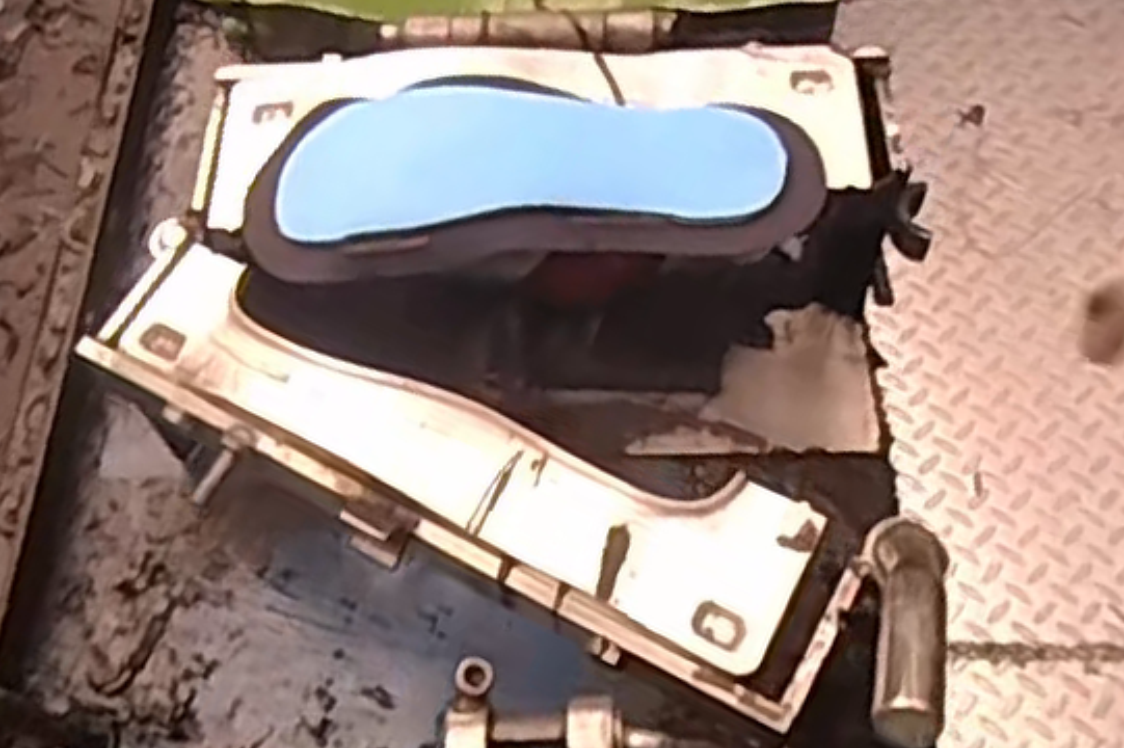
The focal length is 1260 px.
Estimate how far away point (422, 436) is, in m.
0.603
